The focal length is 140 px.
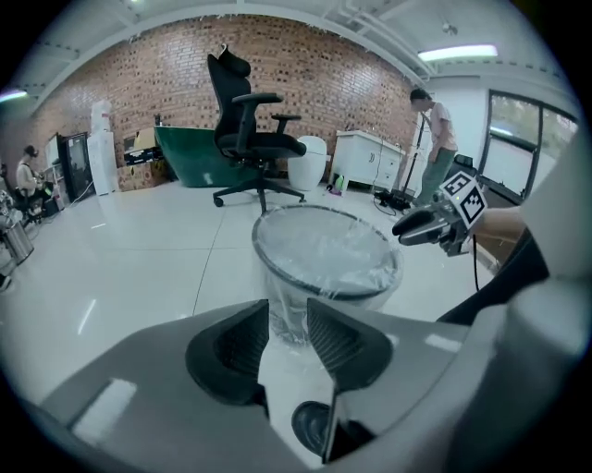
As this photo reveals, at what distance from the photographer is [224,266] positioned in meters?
0.476

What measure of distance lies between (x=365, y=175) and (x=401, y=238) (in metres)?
1.915

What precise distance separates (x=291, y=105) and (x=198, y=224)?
6.156 ft

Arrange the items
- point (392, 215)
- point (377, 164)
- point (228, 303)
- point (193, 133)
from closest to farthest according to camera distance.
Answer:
point (228, 303), point (193, 133), point (392, 215), point (377, 164)

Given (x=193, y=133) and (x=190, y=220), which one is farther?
(x=193, y=133)

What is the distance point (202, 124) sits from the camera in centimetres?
130.8

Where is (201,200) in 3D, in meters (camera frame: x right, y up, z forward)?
(-0.704, 0.280, 0.973)

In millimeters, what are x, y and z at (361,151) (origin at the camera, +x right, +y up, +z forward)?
(912, 1102, 1544)

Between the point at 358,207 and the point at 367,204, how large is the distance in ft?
0.888

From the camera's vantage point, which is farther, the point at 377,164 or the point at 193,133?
the point at 377,164

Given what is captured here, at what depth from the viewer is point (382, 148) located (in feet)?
5.094

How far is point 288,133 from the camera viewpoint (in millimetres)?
1642

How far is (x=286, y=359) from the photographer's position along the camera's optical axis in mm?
260

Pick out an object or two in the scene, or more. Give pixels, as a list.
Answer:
- lined wastebasket [324,268]

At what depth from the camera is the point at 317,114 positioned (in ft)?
5.115

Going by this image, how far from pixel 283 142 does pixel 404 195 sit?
104.91 inches

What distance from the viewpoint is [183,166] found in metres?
1.065

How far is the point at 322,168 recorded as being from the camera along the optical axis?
4.751 ft
